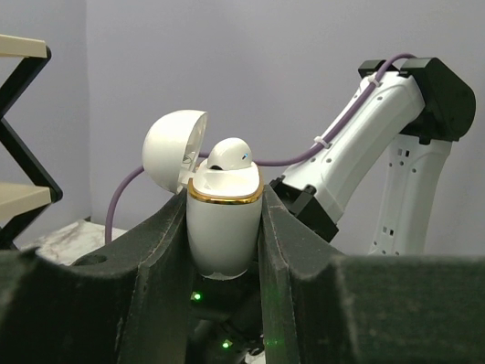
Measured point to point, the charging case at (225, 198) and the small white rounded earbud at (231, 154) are 1 inch apart.
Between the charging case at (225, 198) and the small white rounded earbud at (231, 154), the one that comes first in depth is the charging case.
